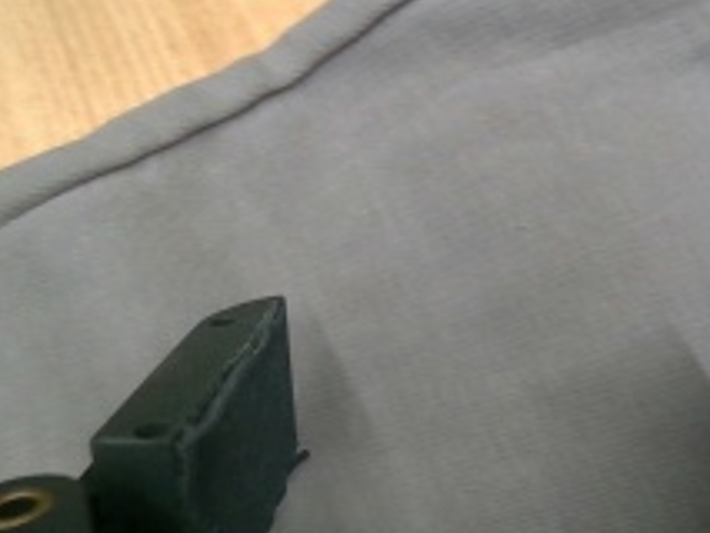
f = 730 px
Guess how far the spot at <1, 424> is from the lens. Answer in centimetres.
Around 11.7 centimetres.
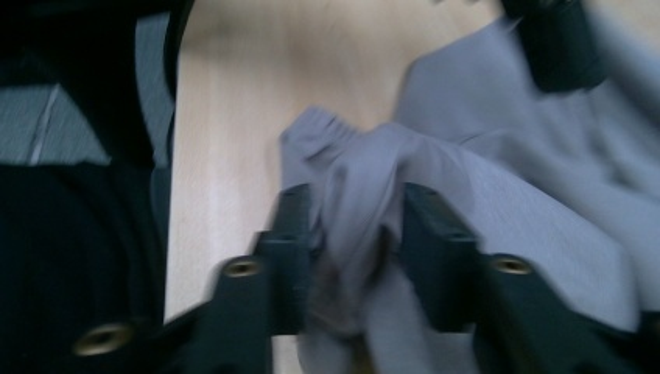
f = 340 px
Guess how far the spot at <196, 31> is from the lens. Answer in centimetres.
Around 29.3 centimetres.
